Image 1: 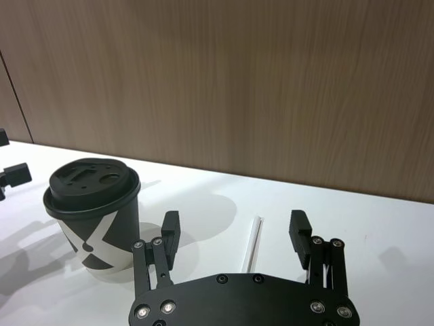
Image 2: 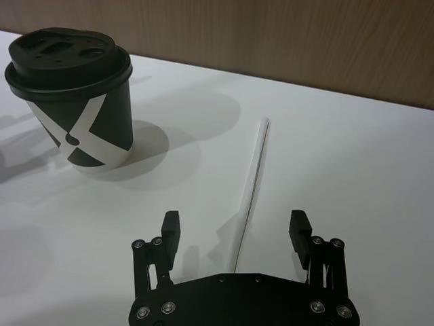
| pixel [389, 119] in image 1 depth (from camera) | 346 mm |
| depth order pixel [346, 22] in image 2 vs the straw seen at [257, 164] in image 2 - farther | Pixel [346, 22] in image 2 |
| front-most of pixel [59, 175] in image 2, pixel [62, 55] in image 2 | Pixel [62, 55] in image 2 |
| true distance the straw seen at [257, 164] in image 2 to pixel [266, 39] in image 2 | 191 mm |
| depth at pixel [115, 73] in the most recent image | 197 mm |
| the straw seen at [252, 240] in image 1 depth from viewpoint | 324 mm |
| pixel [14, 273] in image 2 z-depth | 186 mm |
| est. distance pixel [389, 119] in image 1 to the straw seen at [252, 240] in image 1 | 238 mm |
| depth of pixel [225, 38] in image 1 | 367 mm |
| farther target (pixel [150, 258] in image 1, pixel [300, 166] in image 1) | Pixel [300, 166] in image 1 |
